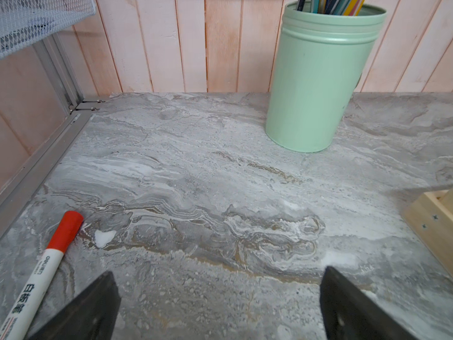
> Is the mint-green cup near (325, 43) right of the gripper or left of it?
right
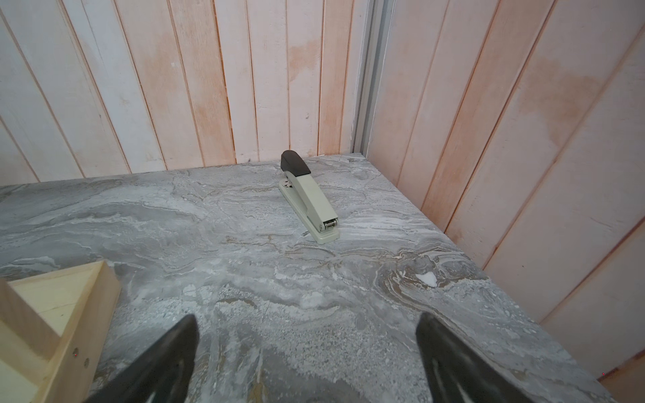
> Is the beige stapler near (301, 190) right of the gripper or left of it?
left
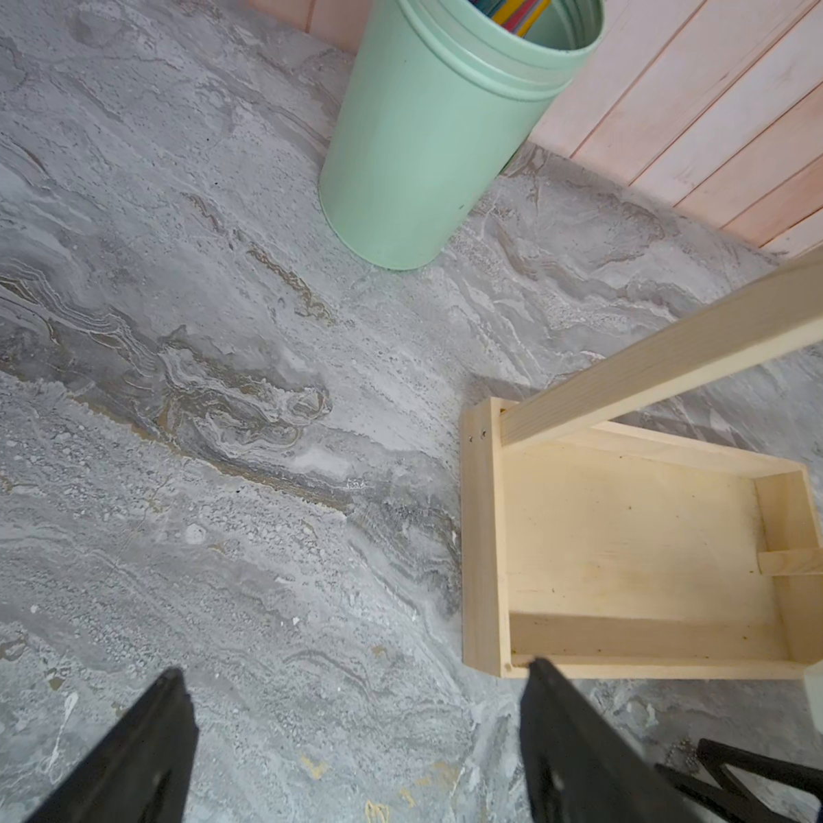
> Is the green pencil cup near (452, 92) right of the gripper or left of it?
right
